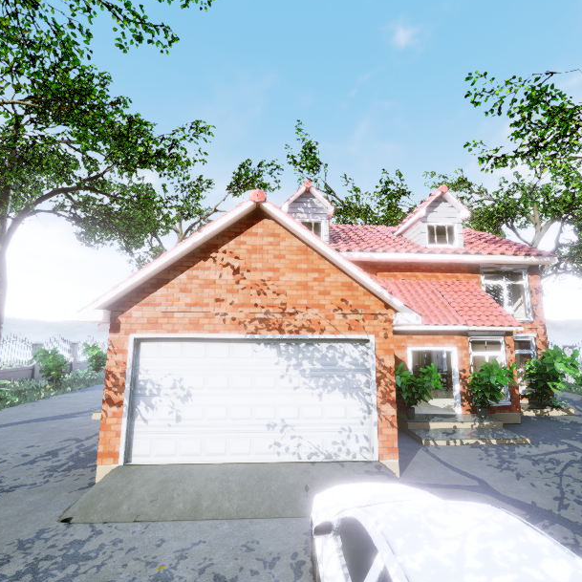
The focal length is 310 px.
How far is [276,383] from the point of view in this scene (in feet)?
21.3

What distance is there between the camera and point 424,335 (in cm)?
1065

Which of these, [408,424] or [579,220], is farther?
[579,220]

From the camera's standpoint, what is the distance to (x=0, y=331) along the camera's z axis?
1398cm

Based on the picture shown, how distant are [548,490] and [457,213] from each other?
36.5ft

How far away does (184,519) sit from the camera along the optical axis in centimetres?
476

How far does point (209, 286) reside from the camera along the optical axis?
6.63 metres

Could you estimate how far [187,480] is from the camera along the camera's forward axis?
5553 millimetres

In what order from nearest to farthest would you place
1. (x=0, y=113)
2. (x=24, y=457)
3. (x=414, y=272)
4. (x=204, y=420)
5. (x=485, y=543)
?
(x=485, y=543)
(x=204, y=420)
(x=24, y=457)
(x=0, y=113)
(x=414, y=272)

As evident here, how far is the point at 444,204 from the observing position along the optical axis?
45.1ft

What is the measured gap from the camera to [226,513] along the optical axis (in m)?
4.87

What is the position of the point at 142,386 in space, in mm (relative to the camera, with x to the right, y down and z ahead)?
(-3066, 1983, 6340)

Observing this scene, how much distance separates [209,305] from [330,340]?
2718 mm

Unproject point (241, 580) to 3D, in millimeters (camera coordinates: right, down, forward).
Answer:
(-581, 3388, 3553)

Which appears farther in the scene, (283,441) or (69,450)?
(69,450)

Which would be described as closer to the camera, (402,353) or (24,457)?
(24,457)

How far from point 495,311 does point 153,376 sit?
1156 cm

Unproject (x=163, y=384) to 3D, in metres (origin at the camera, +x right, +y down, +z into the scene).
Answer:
(-2.64, 1.95, 6.37)

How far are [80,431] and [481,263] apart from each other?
16.2 meters

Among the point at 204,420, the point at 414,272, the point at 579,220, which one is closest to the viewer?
the point at 204,420

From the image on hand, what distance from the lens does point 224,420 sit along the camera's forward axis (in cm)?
631

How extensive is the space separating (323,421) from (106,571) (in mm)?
4039

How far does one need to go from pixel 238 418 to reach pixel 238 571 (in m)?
2.80
